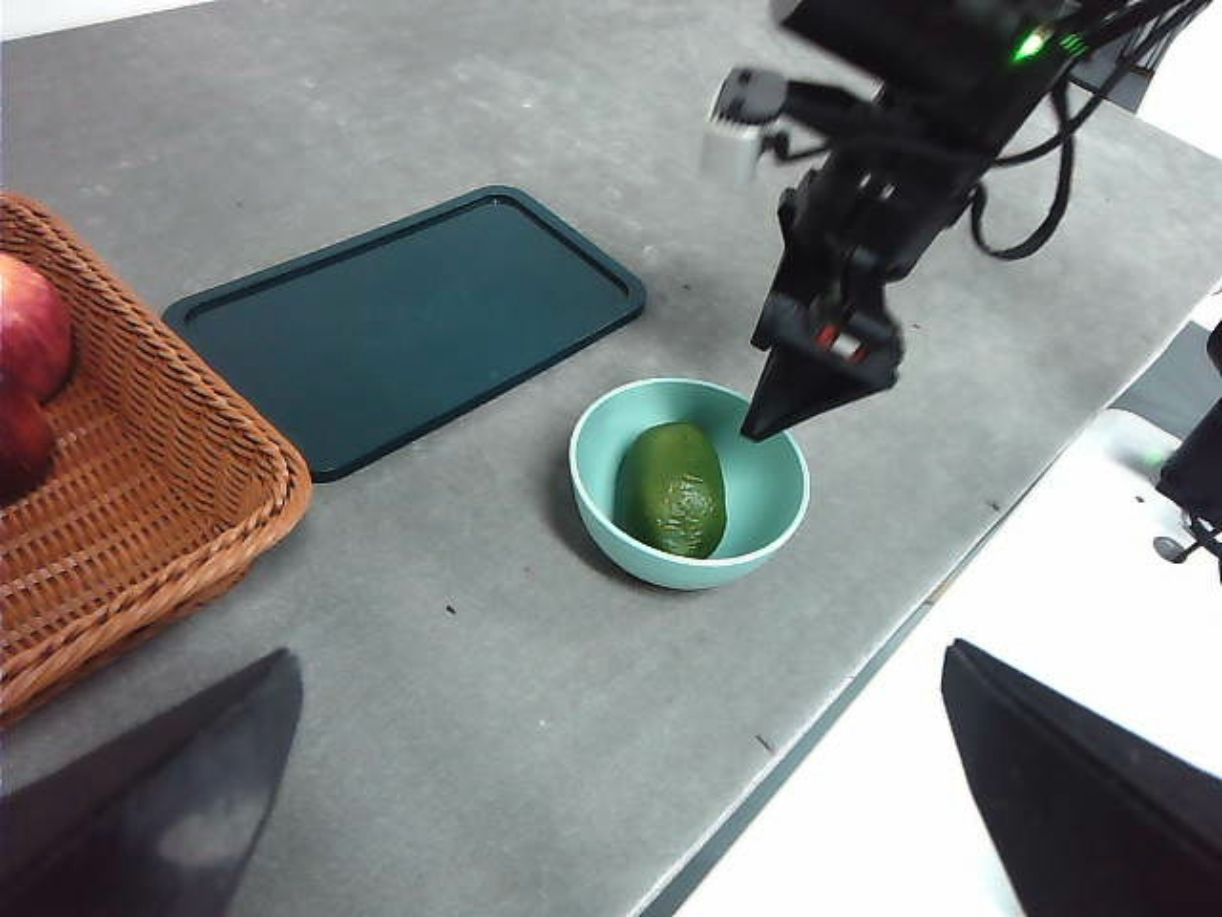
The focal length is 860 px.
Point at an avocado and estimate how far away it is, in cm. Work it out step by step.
Pixel: (669, 488)
Edges: (617, 485), (723, 492)
Apparent span = √((723 - 617)² + (492 - 485)²) = 106 px
True span ≈ 5.6 cm
Distance from the camera = focal length × true span / apparent span = 860 × 5.6 / 106 = 45.4 cm
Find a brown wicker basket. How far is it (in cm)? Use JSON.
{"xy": [172, 486], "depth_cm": 42.8}
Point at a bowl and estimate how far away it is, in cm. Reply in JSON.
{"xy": [766, 472], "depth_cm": 46.3}
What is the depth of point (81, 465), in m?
0.429
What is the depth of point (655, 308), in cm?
59.6
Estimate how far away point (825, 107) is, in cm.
37.2
